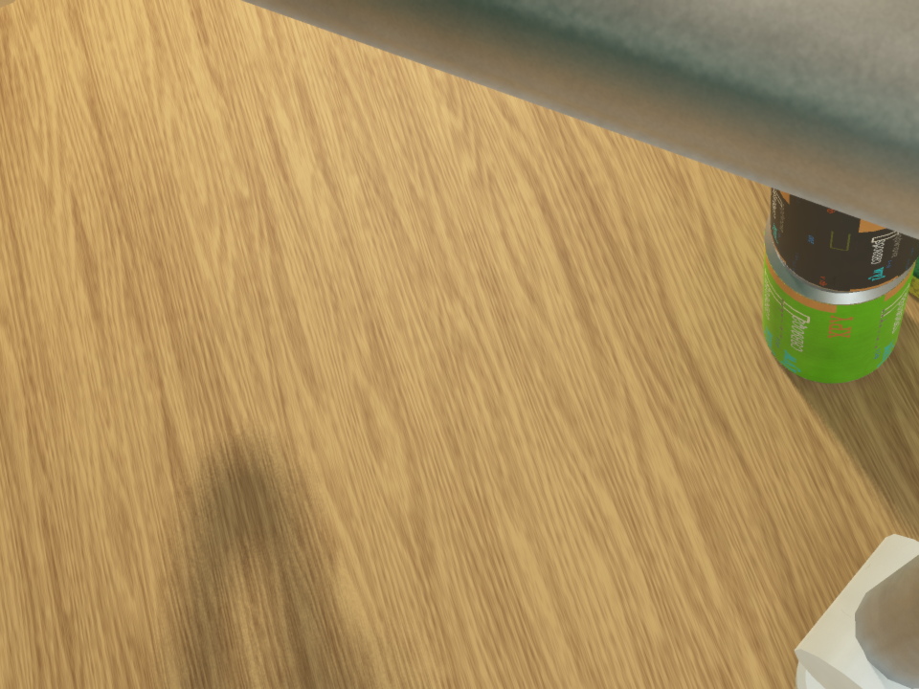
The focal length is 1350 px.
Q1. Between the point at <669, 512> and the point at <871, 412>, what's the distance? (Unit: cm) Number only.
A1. 12.3

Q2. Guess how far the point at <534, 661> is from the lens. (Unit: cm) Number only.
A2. 71.8

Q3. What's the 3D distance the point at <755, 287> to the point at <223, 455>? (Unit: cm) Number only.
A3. 32.8

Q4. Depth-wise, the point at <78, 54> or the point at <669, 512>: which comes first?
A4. point at <669, 512>

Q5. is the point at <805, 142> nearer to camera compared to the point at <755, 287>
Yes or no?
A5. yes

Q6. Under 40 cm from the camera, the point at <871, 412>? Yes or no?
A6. no

